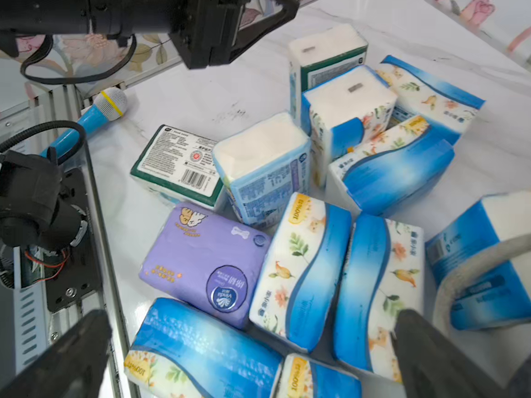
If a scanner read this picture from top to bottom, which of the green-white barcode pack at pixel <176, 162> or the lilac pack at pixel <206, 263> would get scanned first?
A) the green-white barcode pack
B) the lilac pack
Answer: A
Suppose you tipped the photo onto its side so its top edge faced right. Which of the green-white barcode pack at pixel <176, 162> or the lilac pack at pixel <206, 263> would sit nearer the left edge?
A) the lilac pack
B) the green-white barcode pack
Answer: A
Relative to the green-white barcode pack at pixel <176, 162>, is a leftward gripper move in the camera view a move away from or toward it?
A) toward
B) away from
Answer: A
